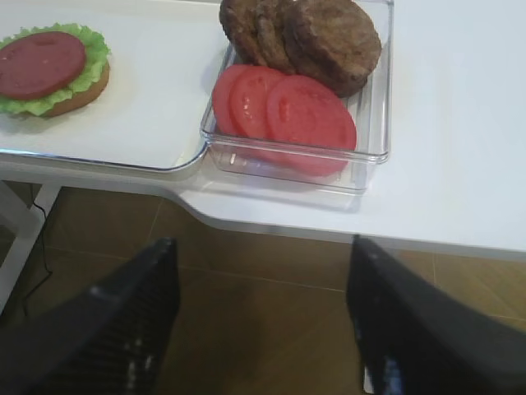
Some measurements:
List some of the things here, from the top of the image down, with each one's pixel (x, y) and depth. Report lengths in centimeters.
- brown meat patty: [269, 13], 33.4 cm
- brown meat patty: [237, 17], 32.5 cm
- brown meat patty: [338, 37], 33.5 cm
- green lettuce leaf: [97, 52], 36.6 cm
- white tray: [165, 58], 39.3 cm
- red tomato slice: [221, 92], 29.6 cm
- red tomato slice: [248, 95], 29.8 cm
- brown burger bun: [78, 100], 34.7 cm
- clear plastic container: [370, 109], 34.7 cm
- red tomato slice: [301, 109], 31.0 cm

